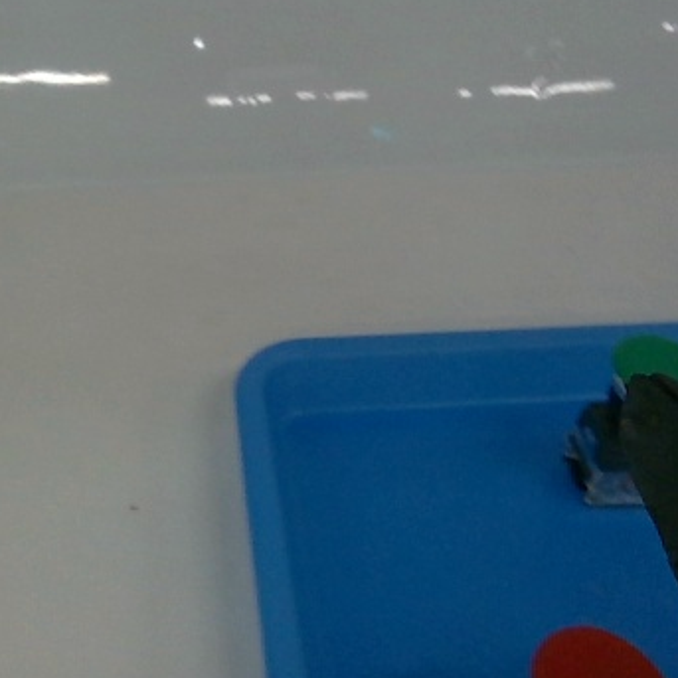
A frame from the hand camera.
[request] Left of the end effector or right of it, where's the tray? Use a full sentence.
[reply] In this image, the tray sits on the gripper's right.
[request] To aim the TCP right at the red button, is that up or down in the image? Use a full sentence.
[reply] In the camera picture, the vertical way to aim at the red button is down.
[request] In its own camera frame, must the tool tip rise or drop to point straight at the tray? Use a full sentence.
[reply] Seen from the hand camera, aiming at the tray calls for a shift down.
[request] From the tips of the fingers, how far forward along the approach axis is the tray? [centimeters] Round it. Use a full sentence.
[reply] The forward offset of the tray from the gripper's fingertips along the gripper's axis is 15 centimeters.
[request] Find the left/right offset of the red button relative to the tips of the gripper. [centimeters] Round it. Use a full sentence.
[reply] The side-to-side move that centers the gripper on the red button is 9 centimeters right.
